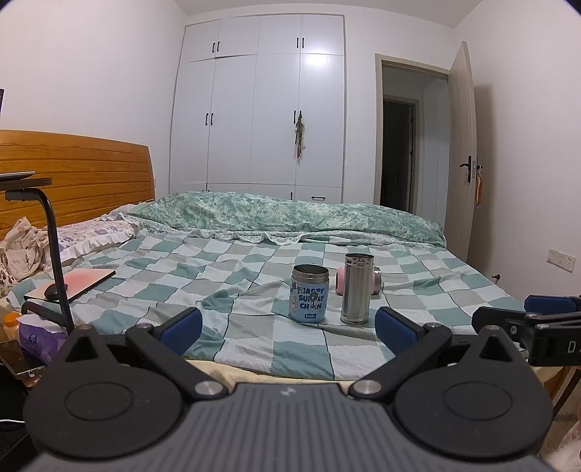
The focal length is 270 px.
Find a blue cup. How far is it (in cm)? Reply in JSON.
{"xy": [309, 292], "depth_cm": 53.7}
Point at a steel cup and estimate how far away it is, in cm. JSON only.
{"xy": [357, 289], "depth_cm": 55.2}
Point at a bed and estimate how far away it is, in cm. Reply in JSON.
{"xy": [240, 320], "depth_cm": 53.9}
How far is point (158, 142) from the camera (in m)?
2.24
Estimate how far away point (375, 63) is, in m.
2.11
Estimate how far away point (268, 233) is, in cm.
127.7
